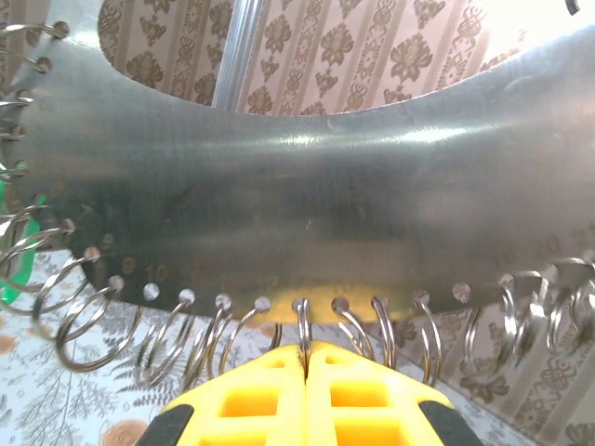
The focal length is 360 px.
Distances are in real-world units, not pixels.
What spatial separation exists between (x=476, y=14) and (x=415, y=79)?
11.4cm

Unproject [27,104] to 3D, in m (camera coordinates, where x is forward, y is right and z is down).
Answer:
(0.093, -0.071, -0.031)

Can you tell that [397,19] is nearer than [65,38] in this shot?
No

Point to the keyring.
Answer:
(304, 325)

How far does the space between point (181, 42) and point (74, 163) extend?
676 mm

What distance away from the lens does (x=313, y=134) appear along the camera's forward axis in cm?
8.6

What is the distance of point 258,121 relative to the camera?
0.087 meters

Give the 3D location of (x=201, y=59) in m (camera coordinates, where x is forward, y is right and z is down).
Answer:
(0.713, -0.195, -0.322)

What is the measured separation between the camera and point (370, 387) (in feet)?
0.231

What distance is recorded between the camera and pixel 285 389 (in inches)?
2.67

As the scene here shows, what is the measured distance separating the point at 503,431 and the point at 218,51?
2.628 feet

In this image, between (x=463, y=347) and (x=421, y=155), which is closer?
(x=421, y=155)

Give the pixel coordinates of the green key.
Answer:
[7, 269]

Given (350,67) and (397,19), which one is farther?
(350,67)

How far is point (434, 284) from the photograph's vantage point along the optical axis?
85 mm

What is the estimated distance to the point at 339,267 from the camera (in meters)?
0.088

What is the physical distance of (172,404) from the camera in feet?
0.208

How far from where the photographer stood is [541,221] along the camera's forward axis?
0.081m

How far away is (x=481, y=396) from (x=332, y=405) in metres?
0.578
